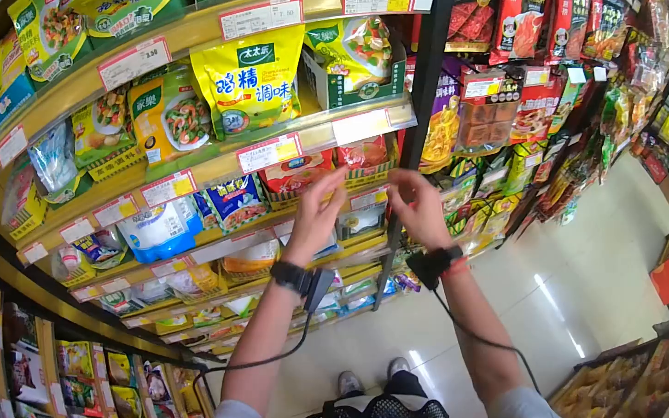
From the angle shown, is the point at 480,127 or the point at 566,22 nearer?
the point at 566,22

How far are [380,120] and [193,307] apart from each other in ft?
2.141

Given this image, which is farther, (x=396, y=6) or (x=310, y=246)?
(x=310, y=246)

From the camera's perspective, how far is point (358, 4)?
0.854ft

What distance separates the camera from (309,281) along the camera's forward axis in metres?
0.392

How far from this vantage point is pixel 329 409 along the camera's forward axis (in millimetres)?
424

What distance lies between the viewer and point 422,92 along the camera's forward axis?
39.7 centimetres

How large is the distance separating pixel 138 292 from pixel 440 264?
0.730 metres

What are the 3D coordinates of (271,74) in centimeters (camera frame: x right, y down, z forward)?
(-7.6, -15.6, 30.3)

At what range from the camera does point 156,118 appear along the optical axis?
32.8cm

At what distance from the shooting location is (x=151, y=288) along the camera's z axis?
606 millimetres

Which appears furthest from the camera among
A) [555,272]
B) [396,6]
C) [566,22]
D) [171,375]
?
[555,272]

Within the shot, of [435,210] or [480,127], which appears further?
[480,127]

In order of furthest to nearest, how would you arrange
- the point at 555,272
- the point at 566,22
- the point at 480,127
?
1. the point at 555,272
2. the point at 480,127
3. the point at 566,22

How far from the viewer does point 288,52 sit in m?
0.294

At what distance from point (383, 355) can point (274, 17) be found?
1.404 meters

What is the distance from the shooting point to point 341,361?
1.221 meters

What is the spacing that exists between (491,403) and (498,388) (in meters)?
0.024

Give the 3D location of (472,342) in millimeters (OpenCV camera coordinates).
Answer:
(191, 193, 337)

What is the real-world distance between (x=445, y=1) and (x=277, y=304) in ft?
1.485

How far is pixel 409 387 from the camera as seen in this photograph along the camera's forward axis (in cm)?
76.2

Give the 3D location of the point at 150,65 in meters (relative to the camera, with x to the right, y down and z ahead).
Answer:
(-0.201, -0.147, 0.228)

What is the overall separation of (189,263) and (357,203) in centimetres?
37.3
